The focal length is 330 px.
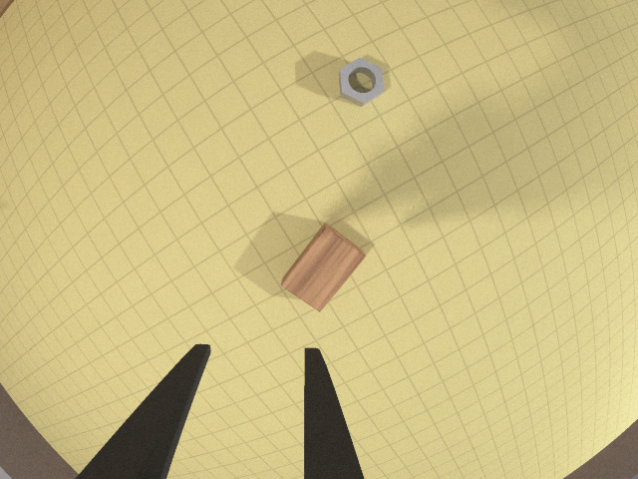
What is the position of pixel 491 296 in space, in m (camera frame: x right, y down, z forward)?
(0.166, 0.054, 0.282)

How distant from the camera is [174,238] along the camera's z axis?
26.9 cm

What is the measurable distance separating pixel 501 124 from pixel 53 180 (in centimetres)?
43.3

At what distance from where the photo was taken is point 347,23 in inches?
9.01

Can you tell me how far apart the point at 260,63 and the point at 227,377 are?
0.956ft

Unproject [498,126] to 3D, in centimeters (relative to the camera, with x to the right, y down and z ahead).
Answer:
(15.8, -9.8, 24.7)

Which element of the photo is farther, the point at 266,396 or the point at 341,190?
the point at 266,396

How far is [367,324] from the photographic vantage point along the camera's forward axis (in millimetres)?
287

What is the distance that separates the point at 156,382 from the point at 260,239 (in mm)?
205

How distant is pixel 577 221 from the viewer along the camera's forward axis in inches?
10.46

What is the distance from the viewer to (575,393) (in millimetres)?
318

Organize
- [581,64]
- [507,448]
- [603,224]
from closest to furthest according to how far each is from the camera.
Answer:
[581,64], [603,224], [507,448]

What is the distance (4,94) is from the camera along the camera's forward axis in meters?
0.229

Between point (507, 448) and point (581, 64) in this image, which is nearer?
point (581, 64)

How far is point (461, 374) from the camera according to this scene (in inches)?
11.88

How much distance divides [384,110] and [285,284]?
0.160 metres

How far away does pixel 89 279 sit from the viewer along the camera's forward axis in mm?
278
